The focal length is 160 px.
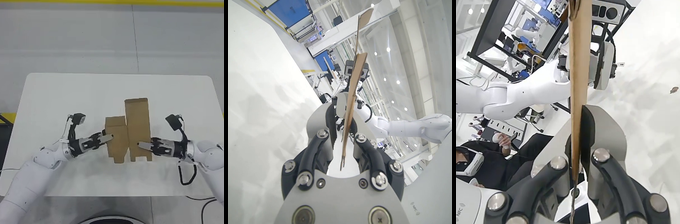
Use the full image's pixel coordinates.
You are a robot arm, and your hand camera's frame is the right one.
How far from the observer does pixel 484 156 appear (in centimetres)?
98.5

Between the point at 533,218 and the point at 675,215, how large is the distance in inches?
7.58

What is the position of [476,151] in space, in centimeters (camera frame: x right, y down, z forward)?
(-53.4, 23.6, 99.7)

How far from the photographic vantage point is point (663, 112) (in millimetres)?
255

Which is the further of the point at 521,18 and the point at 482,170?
the point at 521,18

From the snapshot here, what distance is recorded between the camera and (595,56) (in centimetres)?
26.3

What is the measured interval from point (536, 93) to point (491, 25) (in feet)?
2.194

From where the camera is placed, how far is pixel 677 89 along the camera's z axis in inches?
9.81

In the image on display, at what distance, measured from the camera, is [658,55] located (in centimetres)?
32.6

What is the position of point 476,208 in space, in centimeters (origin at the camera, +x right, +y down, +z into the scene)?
(-20.5, 21.7, 37.7)

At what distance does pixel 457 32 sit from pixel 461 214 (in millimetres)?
5895

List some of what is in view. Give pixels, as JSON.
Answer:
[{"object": "cardboard", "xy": [578, 49]}]

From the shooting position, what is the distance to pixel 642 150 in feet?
0.841

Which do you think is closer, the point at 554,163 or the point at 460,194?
the point at 554,163

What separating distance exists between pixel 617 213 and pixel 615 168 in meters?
0.019

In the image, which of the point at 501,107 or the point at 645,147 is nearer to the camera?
the point at 645,147

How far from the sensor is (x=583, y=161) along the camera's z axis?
0.349ft

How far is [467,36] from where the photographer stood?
15.816 feet
